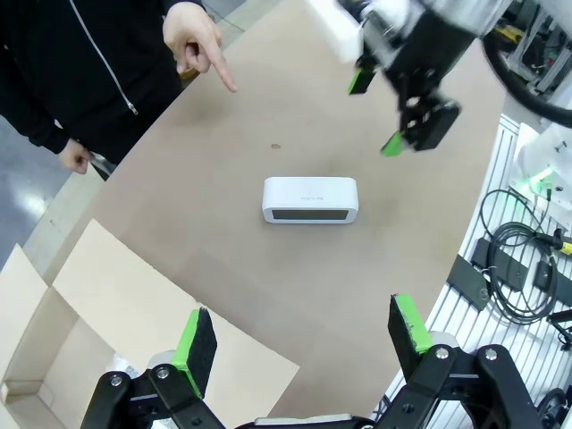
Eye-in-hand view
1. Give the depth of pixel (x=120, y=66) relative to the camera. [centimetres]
55.4
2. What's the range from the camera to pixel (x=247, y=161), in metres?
0.546
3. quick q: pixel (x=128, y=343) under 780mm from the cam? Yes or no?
Yes
